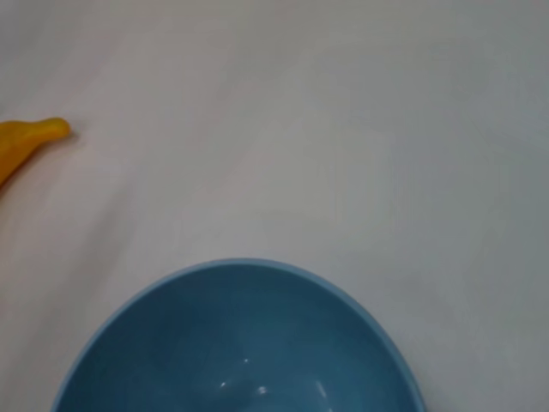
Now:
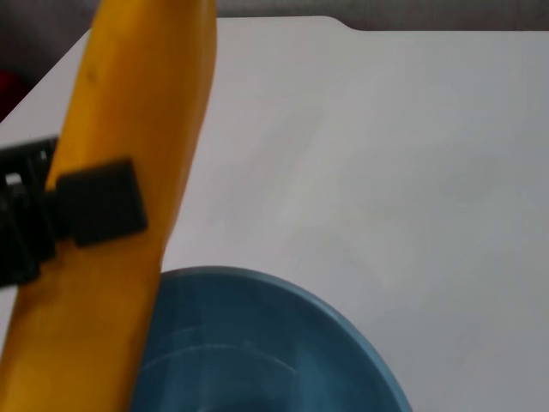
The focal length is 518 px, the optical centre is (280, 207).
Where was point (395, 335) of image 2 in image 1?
[290, 173]
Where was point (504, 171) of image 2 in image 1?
[415, 12]
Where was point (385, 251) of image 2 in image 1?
[290, 95]
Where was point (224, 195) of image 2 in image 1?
[131, 43]
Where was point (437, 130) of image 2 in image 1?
out of view
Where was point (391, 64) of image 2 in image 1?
out of view
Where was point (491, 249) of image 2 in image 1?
[391, 90]
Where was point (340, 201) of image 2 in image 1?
[250, 47]
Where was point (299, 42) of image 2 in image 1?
out of view
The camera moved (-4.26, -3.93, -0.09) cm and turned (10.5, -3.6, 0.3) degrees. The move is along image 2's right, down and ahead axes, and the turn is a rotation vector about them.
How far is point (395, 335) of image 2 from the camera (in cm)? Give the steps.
In image 1: (290, 173)
Lens distortion: small
With the camera's turn undone = (290, 173) rotated by (-10.5, 3.6, -0.3) degrees = (323, 268)
Disparity in x = 323 - 395 = -72 px
Pixels from centre = 323 - 280 = 43 px
Depth = (focal length · move right - pixels from centre · move ahead) / disparity = (518 · (-4.26) - 43 · (-0.09)) / (-72) = (-2206.68 - (-3.87)) / (-72) = -2202.81 / (-72) = 30.6 cm
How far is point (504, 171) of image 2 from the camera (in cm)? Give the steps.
In image 1: (415, 12)
Lens distortion: small
With the camera's turn undone = (415, 12) rotated by (-10.5, 3.6, -0.3) degrees = (442, 111)
Disparity in x = 442 - 504 = -62 px
Pixels from centre = 442 - 280 = 162 px
Depth = (focal length · move right - pixels from centre · move ahead) / disparity = (518 · (-4.26) - 162 · (-0.09)) / (-62) = (-2206.68 - (-14.58)) / (-62) = -2192.1 / (-62) = 35.4 cm
